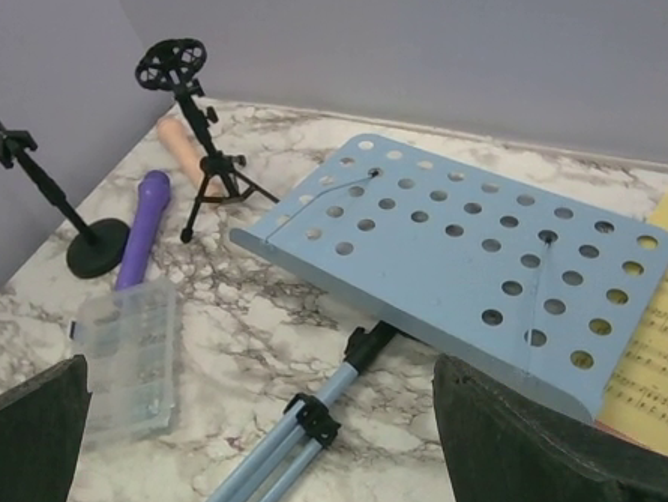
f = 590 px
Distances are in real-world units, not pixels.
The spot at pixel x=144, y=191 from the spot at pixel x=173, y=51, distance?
20.8 cm

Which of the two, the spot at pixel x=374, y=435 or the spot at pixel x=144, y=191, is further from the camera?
the spot at pixel x=144, y=191

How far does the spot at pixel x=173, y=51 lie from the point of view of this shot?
76.6 cm

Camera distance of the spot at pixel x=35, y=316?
81.7 cm

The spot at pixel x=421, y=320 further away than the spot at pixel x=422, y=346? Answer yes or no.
no

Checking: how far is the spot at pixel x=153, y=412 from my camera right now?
62.0 cm

